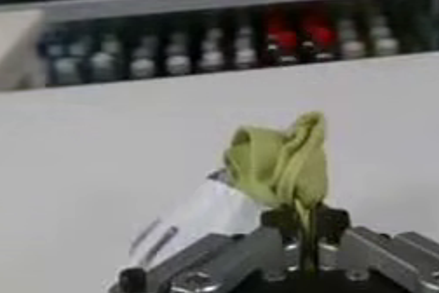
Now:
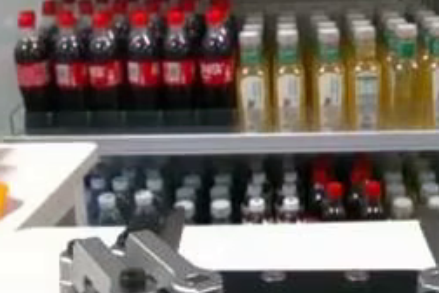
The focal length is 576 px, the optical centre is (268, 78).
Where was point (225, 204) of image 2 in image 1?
[181, 61]
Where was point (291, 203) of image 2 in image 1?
[246, 54]
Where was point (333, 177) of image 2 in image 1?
[286, 27]
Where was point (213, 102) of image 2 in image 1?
out of view
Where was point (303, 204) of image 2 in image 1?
[258, 55]
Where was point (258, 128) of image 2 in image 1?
out of view
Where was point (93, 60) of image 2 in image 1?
out of view
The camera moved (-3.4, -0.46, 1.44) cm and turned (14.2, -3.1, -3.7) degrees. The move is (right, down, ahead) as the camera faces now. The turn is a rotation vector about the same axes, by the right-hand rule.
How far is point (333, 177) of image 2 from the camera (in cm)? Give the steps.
In image 1: (286, 27)
Lens distortion: small
With the camera's turn undone = (286, 27) rotated by (-14.2, 3.1, 3.7) degrees = (316, 173)
Parallax in x = 316 − 333 = -17 px
Pixels from centre = 316 − 268 = 48 px
Depth = (focal length × move right − pixels from centre × move ahead) ÷ parallax = (576 × (-3.4) − 48 × 1.44) ÷ (-17) = (-1958.4 − 69.12) ÷ (-17) = -2027.52 ÷ (-17) = 119.3 cm
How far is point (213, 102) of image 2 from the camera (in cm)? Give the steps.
In image 1: out of view, so can't triangulate
Depth ≈ 110.0 cm
